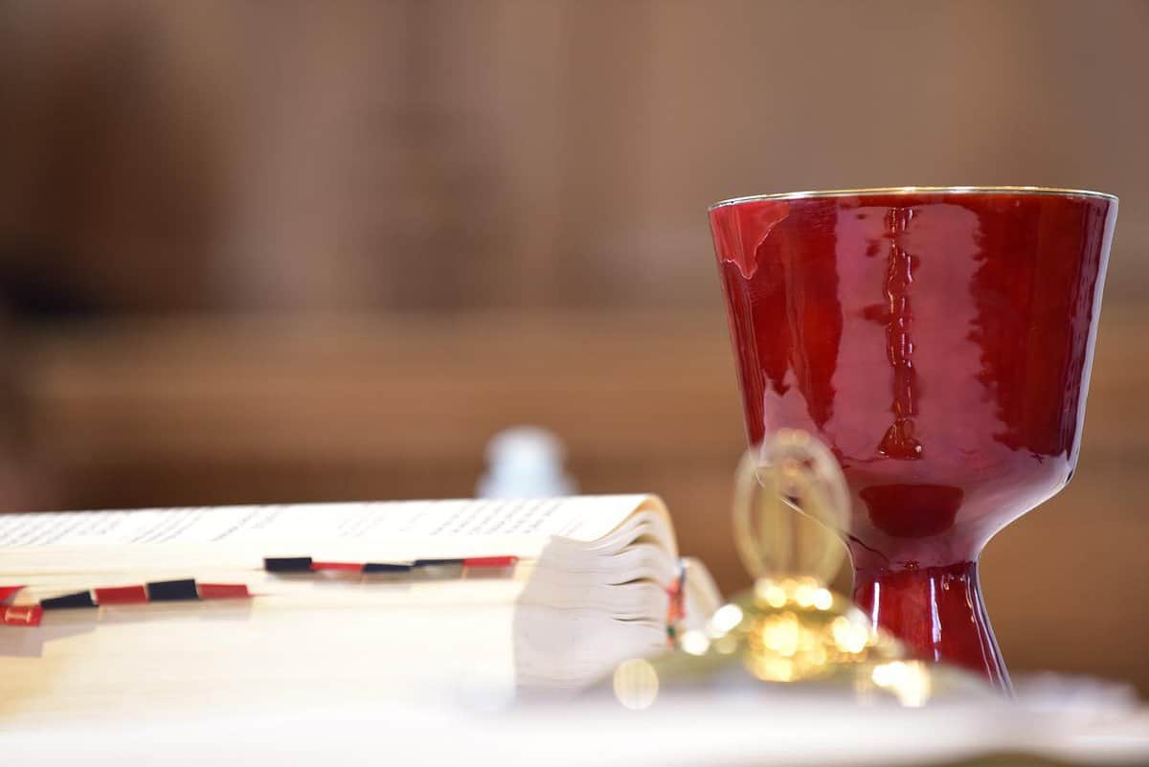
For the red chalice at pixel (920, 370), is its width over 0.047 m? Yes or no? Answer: yes
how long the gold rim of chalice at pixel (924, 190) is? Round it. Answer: 0.11 m end to end.
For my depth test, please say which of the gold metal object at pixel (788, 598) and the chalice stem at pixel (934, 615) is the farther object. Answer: The chalice stem is the more distant one.
